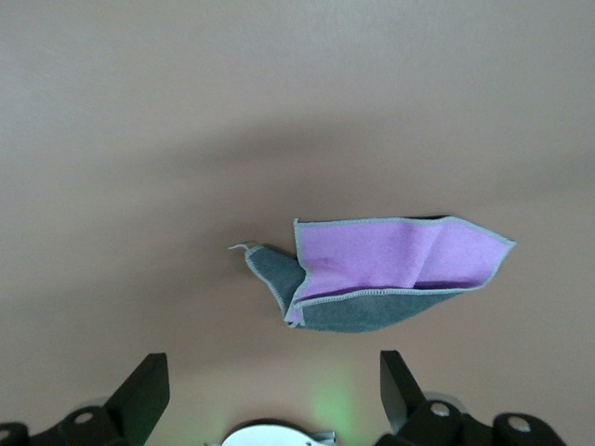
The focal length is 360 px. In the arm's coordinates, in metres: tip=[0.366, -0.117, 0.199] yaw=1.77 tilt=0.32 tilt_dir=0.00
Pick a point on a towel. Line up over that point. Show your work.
Towel: pixel (366, 274)
Spot straight below the gripper: (300, 196)
Gap right in the image ≈ 0.071 m
Gap up in the image ≈ -0.088 m
Image right, in the arm's axes = (cos(yaw), sin(yaw)) = (cos(1.77), sin(1.77)) = (-0.198, 0.980)
Image up, in the arm's axes = (-sin(yaw), cos(yaw)) = (-0.980, -0.198)
Move = gap right × image right + gap up × image up = 0.071 × (-0.198, 0.980) + (-0.088) × (-0.980, -0.198) = (0.072, 0.087) m
Goal = tip + move = (0.366, -0.117) + (0.072, 0.087) = (0.438, -0.030) m
Length of the move = √(0.072² + 0.087²) = 0.113 m
Lined up before moving (within 0.02 m)? 0.113 ≥ 0.02, so no
